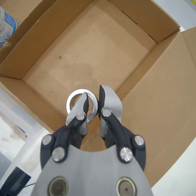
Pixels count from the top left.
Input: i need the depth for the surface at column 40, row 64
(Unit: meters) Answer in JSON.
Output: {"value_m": 0.207}
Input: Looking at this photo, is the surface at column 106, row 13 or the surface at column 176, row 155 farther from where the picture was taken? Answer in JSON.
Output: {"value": "surface at column 176, row 155"}
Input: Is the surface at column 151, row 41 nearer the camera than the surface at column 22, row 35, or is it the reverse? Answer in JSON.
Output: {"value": "surface at column 22, row 35"}
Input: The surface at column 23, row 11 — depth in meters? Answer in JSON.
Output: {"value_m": 0.193}
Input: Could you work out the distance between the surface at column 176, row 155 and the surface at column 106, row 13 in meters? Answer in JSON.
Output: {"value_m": 0.426}
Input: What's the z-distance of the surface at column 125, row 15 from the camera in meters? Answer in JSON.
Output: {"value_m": 0.212}
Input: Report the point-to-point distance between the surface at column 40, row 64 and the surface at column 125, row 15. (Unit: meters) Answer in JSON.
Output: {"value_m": 0.249}
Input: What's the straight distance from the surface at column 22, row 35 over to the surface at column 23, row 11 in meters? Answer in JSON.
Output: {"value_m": 0.121}
